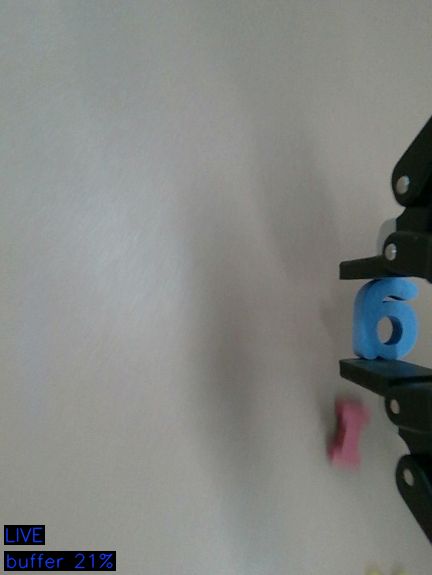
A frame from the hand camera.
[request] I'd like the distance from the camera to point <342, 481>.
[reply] about 19.7 centimeters
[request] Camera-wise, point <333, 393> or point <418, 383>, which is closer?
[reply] point <418, 383>
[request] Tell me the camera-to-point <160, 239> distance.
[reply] about 19.3 centimeters
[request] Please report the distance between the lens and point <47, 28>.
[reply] about 19.1 centimeters
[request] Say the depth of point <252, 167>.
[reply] about 20.0 centimeters
